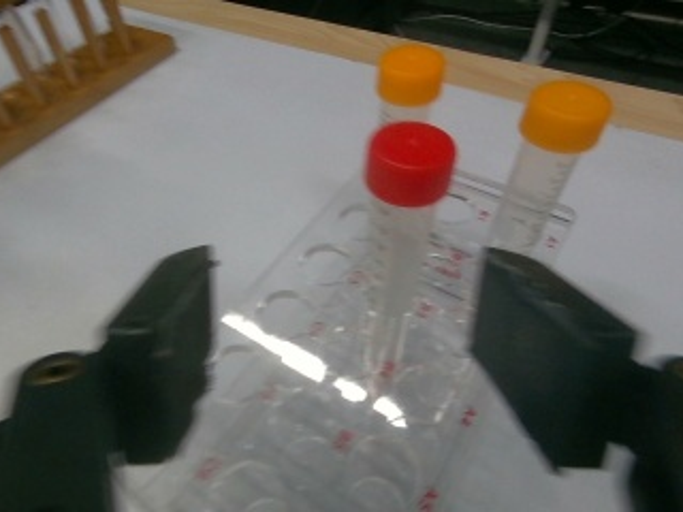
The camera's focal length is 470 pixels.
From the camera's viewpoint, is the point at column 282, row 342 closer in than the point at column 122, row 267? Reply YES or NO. YES.
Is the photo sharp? No, the image is somewhat soft and blurry, especially near the edges.
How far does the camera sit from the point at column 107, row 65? 0.363 metres.
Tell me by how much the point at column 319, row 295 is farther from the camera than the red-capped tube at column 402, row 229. 0.035 metres.
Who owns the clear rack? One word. Unknown
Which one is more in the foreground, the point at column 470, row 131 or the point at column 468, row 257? The point at column 468, row 257.
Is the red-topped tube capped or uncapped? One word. Capped
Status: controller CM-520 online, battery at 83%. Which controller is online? Controller CM-520
